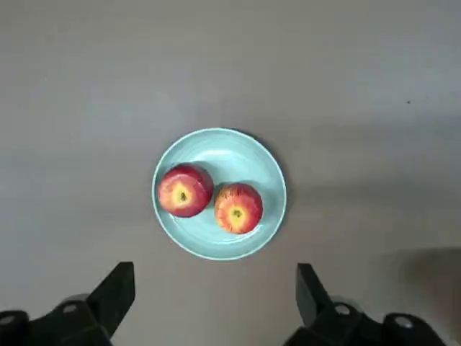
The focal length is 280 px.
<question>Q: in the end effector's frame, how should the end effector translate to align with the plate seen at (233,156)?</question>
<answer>right: 6 millimeters, up: 47 millimeters</answer>
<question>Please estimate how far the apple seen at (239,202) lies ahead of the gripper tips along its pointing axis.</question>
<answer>214 millimeters</answer>
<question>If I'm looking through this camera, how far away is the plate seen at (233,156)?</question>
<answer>417 millimeters</answer>
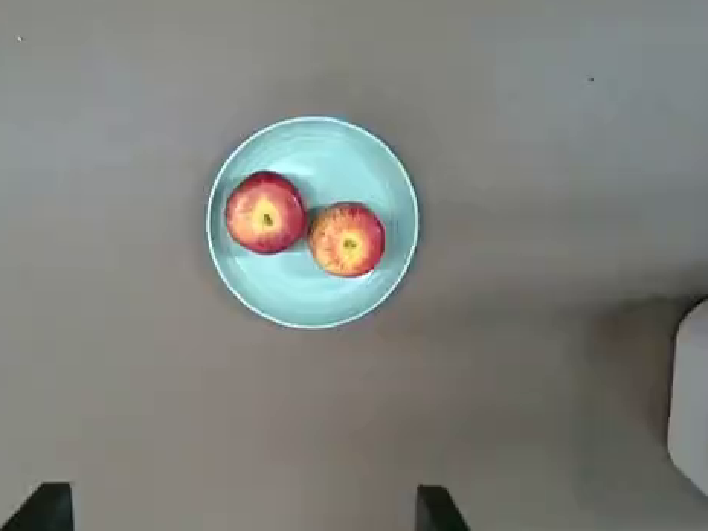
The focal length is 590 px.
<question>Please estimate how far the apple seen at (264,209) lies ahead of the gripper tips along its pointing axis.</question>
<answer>368 millimeters</answer>
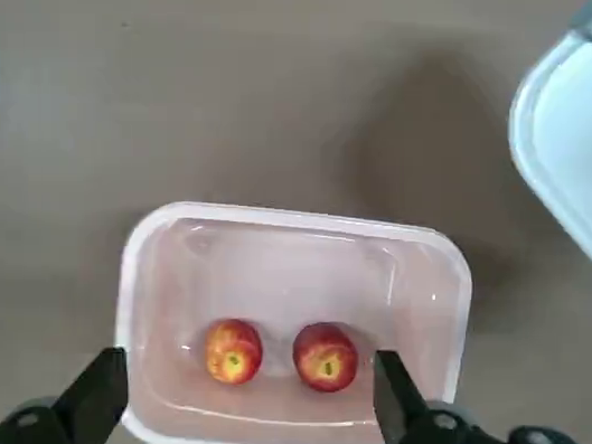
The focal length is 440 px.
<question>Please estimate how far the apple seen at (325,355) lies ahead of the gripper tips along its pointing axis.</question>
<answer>315 millimeters</answer>
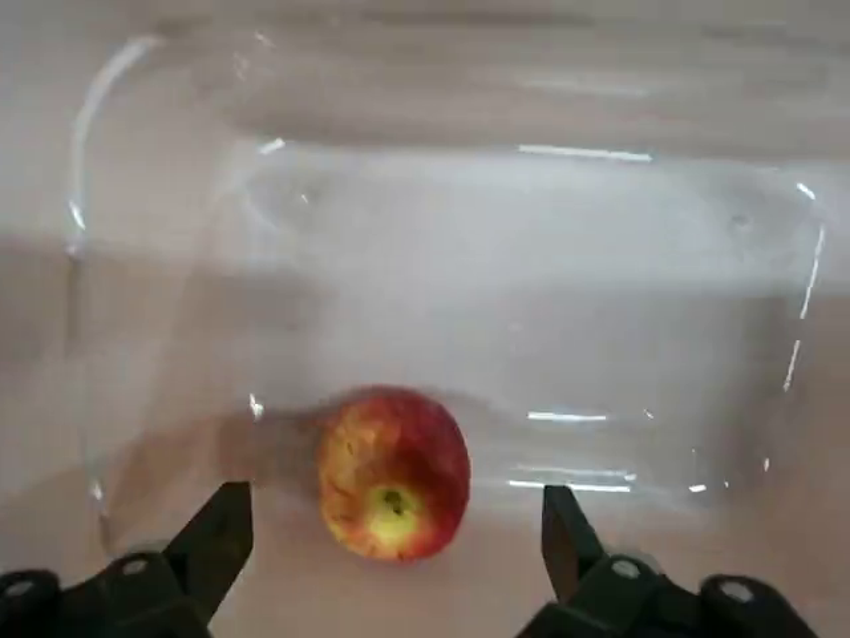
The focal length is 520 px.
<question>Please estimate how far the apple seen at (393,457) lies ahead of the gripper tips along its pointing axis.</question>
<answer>48 millimeters</answer>
